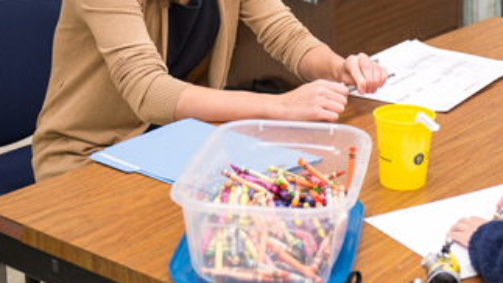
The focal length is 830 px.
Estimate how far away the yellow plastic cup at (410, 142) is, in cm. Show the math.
Opposite edges: (405, 104), (405, 191)
True size: about 11.9 cm
Apparent size = 191 - 104 = 87 px
Distance = focal length * true size / apparent size = 830 * 11.9 / 87 = 113.5 cm
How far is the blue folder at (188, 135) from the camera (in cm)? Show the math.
Opposite edges: (90, 156), (320, 160)
True size: about 34.7 cm
Apparent size = sqrt((320 - 90)^2 + (160 - 156)^2) = 230 px
Distance = focal length * true size / apparent size = 830 * 34.7 / 230 = 125.2 cm
